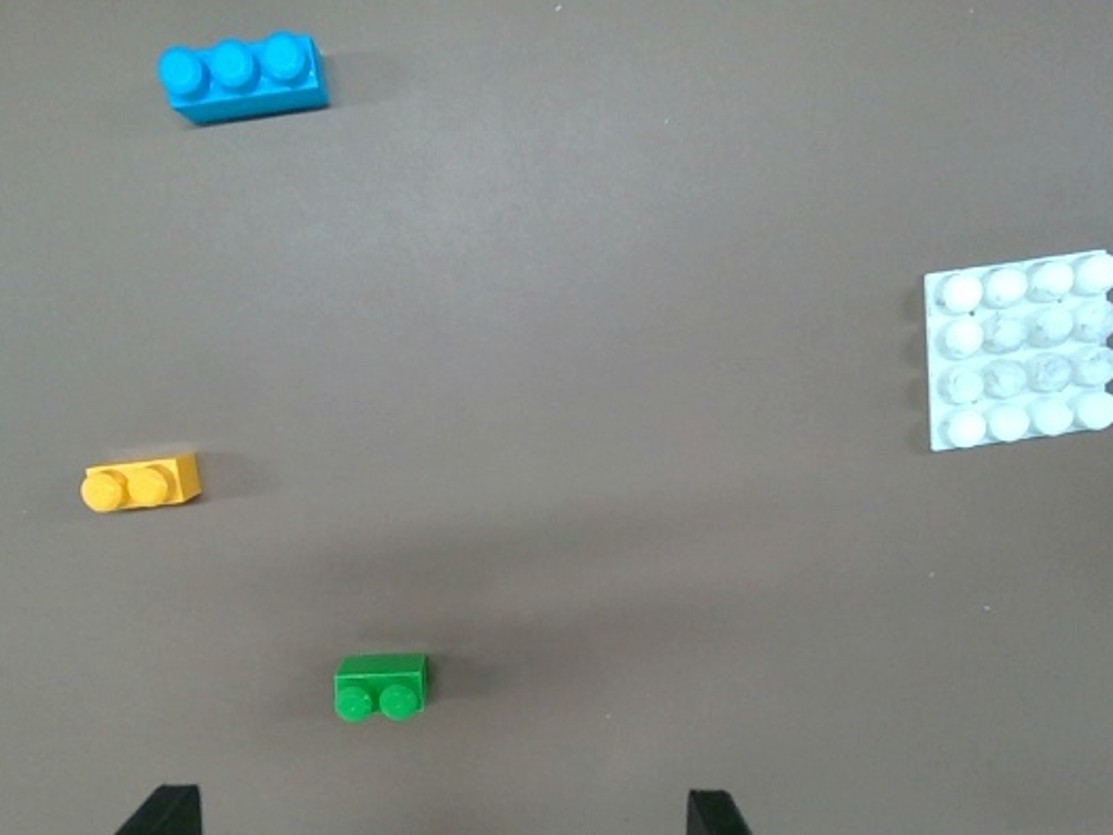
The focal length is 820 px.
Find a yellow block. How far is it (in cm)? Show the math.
Pixel: (143, 482)
Endpoints: (80, 491), (200, 477)
Apparent size = √((200 − 80)² + (491 − 477)²) = 121 px
Real size ≈ 7.7 cm
Depth = focal length × real size ÷ apparent size = 820 × 7.7 ÷ 121 = 52.2 cm
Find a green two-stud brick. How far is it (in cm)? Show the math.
Pixel: (382, 687)
Endpoints: (333, 689), (426, 685)
Apparent size = √((426 − 333)² + (689 − 685)²) = 93 px
Real size ≈ 6.5 cm
Depth = focal length × real size ÷ apparent size = 820 × 6.5 ÷ 93 = 57.3 cm
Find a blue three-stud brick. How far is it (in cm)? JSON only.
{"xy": [244, 79], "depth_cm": 50.2}
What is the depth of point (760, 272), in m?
0.573
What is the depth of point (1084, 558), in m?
0.618
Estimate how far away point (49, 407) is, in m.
0.583
